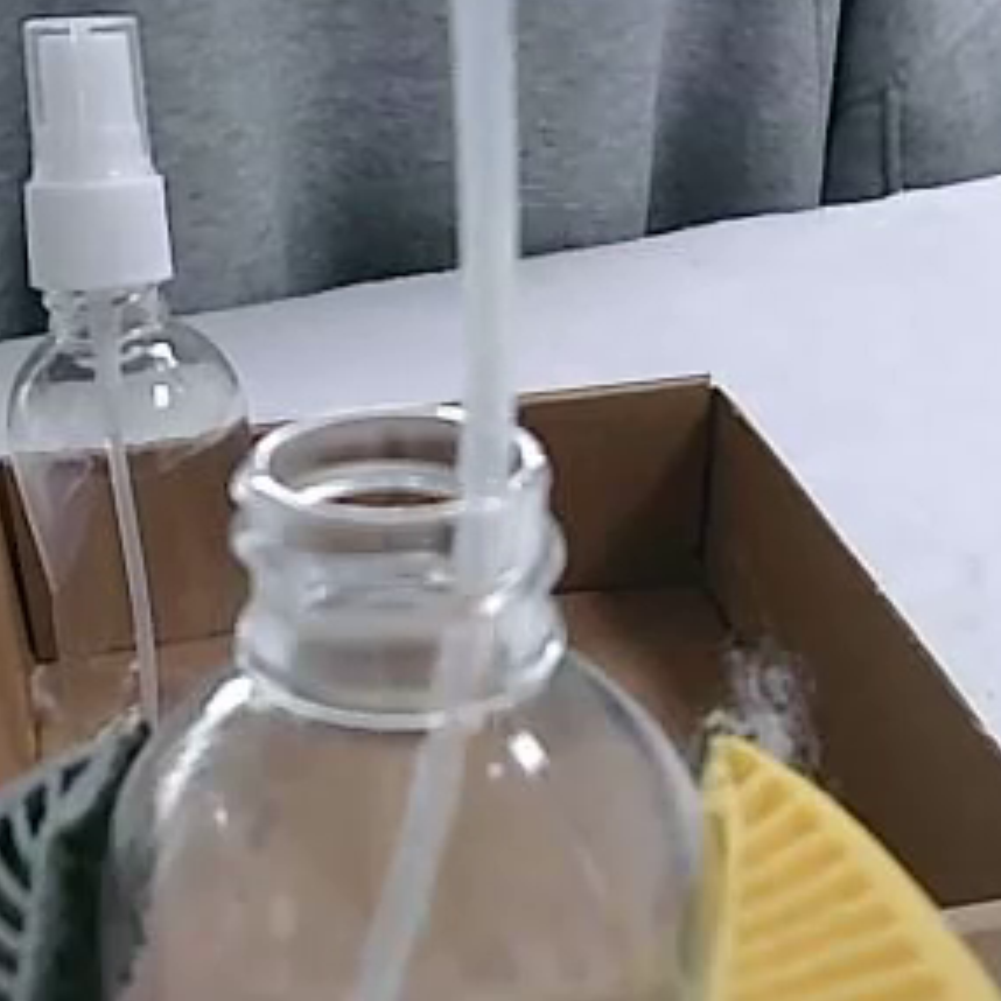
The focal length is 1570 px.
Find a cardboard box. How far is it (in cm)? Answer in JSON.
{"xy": [701, 551], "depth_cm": 38.4}
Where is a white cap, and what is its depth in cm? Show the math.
Pixel: (96, 208)
Edges: (98, 19), (98, 288)
Size in pixels = 288 - 19 = 269 px
True size: about 4.4 cm
Depth = focal length * true size / size in pixels = 1570 * 4.4 / 269 = 25.7 cm
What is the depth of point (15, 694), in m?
0.33
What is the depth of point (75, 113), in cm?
25.7
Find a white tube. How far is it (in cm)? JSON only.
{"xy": [96, 299], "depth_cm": 26.9}
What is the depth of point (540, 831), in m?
0.10
